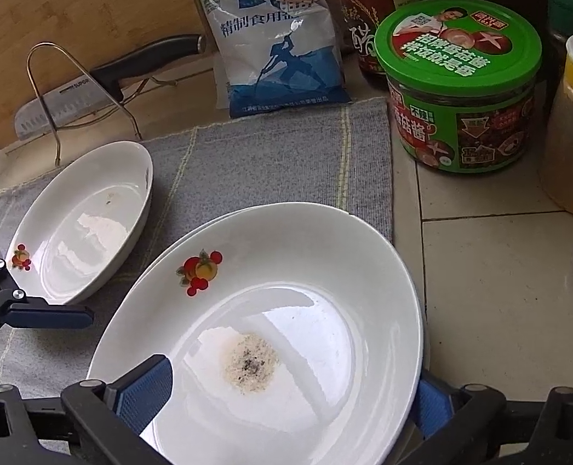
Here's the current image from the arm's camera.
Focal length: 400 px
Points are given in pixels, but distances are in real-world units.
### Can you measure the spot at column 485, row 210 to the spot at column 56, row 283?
Just about 0.339 meters.

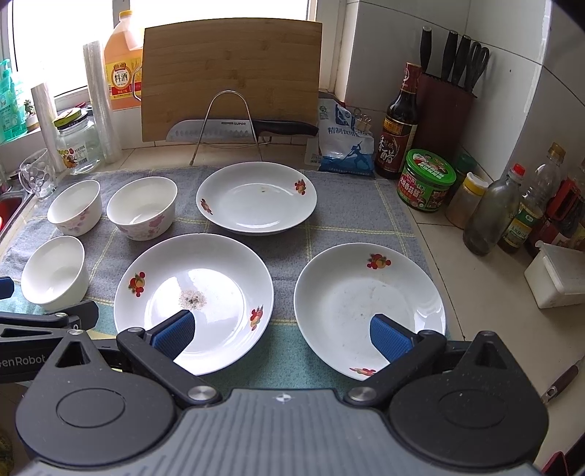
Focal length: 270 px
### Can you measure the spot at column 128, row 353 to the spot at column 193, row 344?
Just about 0.210 meters.

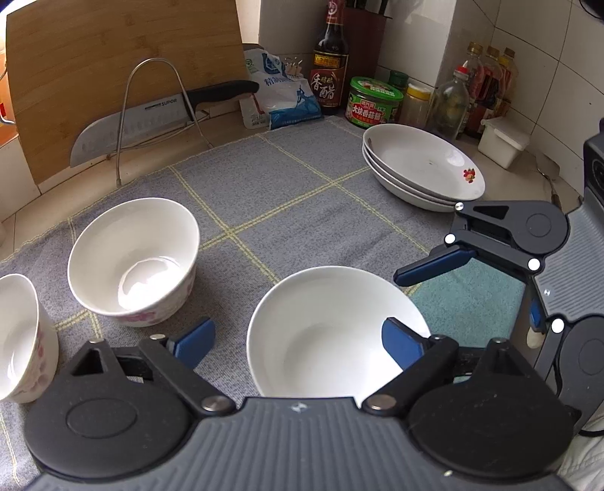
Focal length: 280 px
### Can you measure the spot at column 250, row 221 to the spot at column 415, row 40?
Just about 0.516 meters.

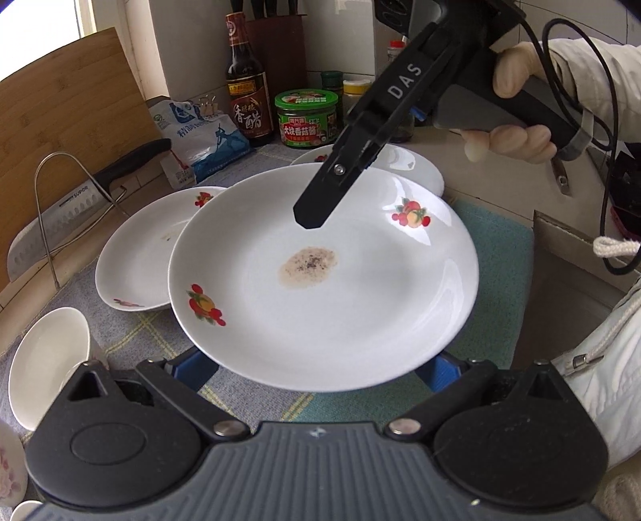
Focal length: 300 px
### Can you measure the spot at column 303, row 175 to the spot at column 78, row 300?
Just about 0.288 meters.

